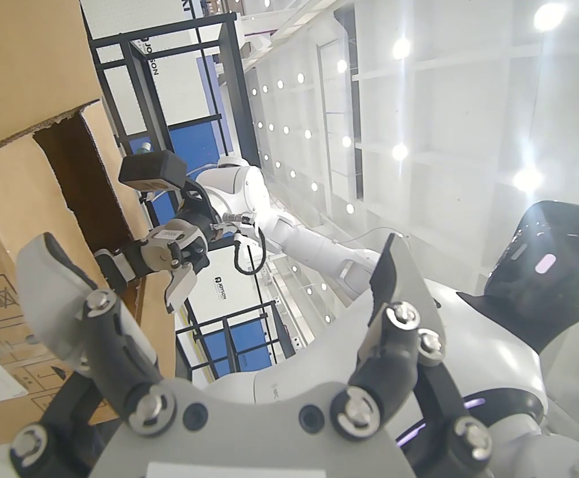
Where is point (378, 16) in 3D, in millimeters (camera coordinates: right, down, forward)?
(1568, -3850, 4607)

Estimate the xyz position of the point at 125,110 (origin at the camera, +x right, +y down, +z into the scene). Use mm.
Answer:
(-1675, -1320, 2522)

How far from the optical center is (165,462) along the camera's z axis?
0.160 feet

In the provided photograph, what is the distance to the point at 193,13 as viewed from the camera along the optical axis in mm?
2312

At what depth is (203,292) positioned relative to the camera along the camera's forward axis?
3.545 meters

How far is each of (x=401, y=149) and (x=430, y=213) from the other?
129.0cm

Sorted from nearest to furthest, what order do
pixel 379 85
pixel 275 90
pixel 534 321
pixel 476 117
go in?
pixel 534 321 < pixel 476 117 < pixel 379 85 < pixel 275 90

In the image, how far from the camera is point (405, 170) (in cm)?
531.5

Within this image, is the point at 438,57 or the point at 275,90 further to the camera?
the point at 275,90

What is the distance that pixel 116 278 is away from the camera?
301 millimetres

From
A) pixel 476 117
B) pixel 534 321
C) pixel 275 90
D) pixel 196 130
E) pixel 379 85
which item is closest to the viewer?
pixel 534 321

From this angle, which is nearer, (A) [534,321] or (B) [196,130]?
(A) [534,321]

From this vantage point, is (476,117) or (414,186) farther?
(414,186)

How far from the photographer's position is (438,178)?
16.121 feet

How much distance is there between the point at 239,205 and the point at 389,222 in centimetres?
598.2

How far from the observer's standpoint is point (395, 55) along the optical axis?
465.1 centimetres

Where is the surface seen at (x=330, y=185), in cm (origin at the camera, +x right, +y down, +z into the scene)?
(100.0, -134.3, 692.2)

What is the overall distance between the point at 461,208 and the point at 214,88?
4328mm

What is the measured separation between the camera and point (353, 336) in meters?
0.511

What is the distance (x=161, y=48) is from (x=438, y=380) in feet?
9.979

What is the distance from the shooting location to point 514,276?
51.9 centimetres

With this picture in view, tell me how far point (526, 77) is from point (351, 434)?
5202 mm

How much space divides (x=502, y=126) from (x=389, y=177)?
1.988 metres
